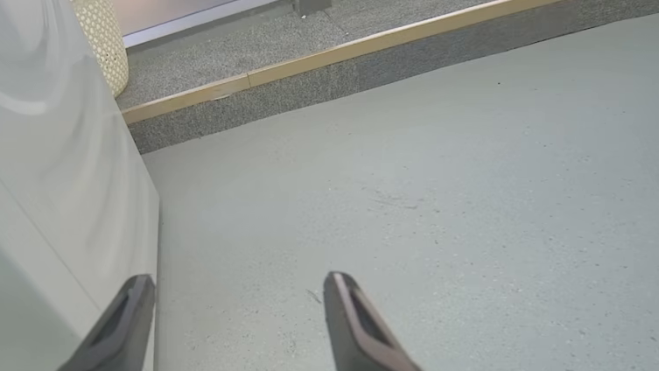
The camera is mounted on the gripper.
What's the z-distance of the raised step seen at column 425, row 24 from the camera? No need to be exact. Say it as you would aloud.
Ninety-two centimetres.
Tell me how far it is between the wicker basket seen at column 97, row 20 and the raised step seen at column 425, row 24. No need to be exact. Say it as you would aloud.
Sixty-three centimetres.
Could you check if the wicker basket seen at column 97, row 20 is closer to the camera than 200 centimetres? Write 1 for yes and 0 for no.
1
